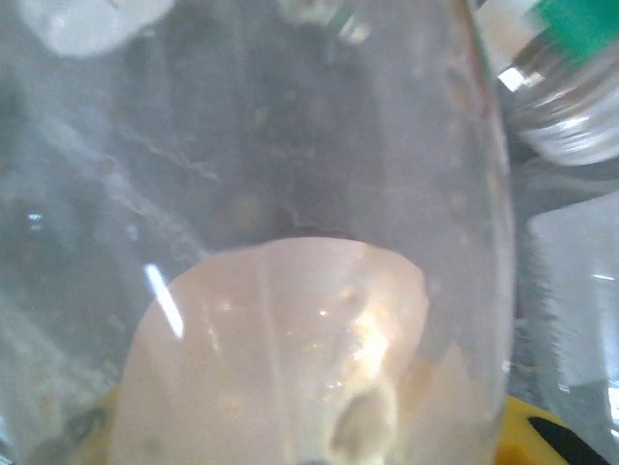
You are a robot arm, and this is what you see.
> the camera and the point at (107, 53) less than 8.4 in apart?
yes
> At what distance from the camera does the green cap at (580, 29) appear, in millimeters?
It's 124 mm away.
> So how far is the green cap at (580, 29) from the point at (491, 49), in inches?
Around 1.1 in.
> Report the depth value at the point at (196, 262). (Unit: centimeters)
Close to 14.0 cm.
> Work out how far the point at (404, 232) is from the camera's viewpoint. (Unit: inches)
Looks like 5.7 in.
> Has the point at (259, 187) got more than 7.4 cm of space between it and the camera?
yes
